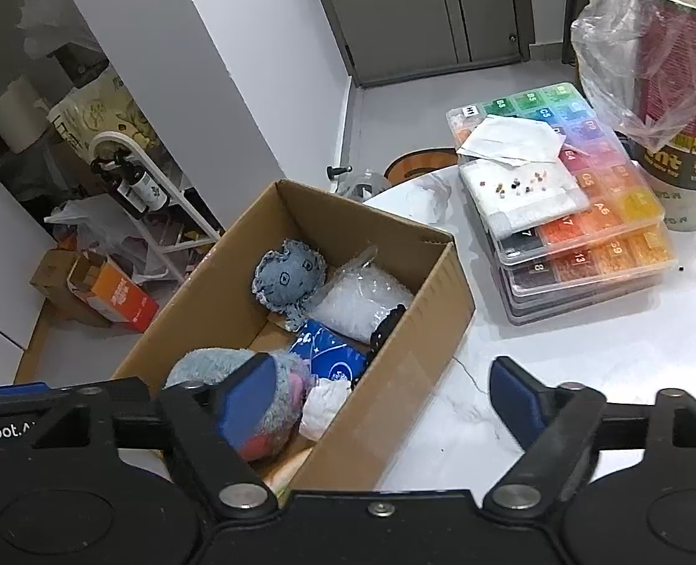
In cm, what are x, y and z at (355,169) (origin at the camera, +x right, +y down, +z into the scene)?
(2.4, -39.3, 158.2)

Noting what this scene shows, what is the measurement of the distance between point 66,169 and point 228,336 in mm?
1628

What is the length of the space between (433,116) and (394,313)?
1.49 metres

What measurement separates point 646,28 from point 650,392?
0.798 ft

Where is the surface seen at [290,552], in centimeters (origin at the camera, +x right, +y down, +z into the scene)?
(-0.7, 3.3, 4.9)

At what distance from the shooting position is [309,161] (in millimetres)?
1286

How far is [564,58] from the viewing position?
1.57 metres

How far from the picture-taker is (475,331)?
0.34 metres

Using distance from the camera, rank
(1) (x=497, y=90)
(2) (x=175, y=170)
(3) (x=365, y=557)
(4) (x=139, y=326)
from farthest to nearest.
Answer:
(1) (x=497, y=90), (4) (x=139, y=326), (2) (x=175, y=170), (3) (x=365, y=557)

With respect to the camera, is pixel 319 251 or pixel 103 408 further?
pixel 319 251

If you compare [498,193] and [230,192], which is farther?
[230,192]

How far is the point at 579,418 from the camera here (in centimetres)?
7.7

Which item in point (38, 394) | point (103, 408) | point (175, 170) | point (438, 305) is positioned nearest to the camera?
point (103, 408)

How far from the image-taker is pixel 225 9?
0.85 m

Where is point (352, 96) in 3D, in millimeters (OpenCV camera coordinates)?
(14, -763, 1802)

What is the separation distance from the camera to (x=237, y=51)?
0.90 meters

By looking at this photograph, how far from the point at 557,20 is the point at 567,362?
5.755 feet

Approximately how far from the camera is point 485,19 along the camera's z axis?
1555 mm

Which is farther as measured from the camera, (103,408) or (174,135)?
(174,135)

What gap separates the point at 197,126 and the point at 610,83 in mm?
911

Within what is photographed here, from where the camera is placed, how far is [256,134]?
0.99 metres

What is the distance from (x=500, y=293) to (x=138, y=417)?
311 millimetres

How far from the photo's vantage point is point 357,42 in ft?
5.61
